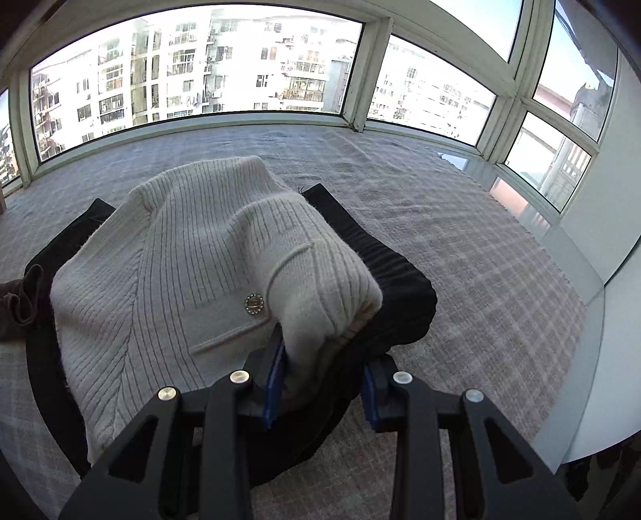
Prompt: Depth ordering question: pixel (418, 153) in front of pixel (256, 155) relative to the camera?
Response: No.

Prompt: Pixel (385, 122): how much farther than pixel (236, 331)?
Response: 558mm.

Prompt: Along the viewing direction, how far away is pixel (326, 125)?
Response: 565mm.

